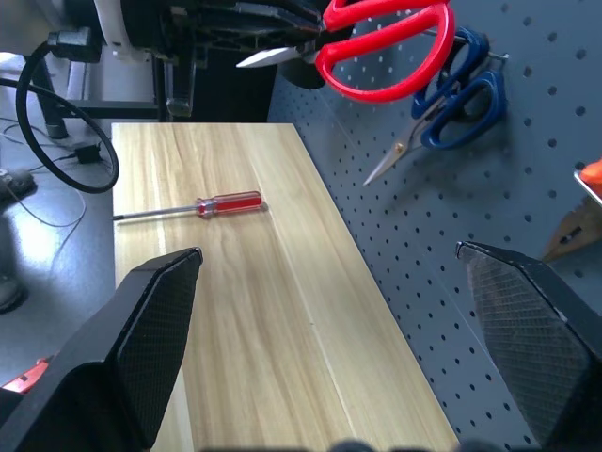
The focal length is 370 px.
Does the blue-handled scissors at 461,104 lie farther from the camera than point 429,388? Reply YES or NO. NO
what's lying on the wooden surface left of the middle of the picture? a screwdriver
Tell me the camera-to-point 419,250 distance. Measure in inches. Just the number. 14.5
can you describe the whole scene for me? a light wooden work surface runs alongside a dark grey pegboard with scissors hanging on it, and a red-handled screwdriver lies on the wood. two dark gripper fingers reach in from the lower left and right. there's some black equipment and cables toward the top left.
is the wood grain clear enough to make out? yes, it's fairly clear
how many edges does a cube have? 12
